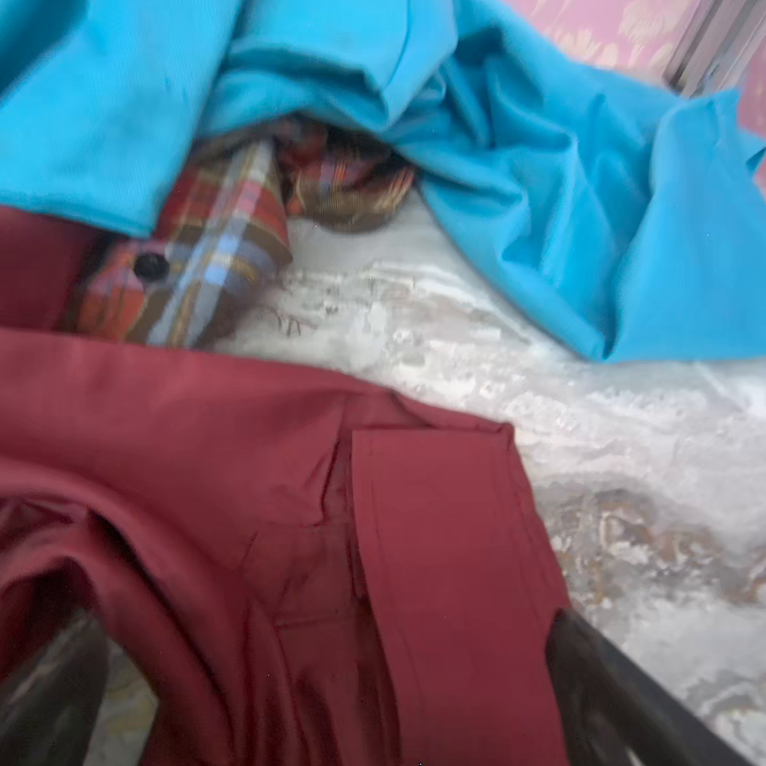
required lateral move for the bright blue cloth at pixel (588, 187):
right
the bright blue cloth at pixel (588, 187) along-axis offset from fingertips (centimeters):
17.3
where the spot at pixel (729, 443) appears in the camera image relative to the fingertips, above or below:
above
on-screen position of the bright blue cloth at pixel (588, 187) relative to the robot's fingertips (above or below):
above
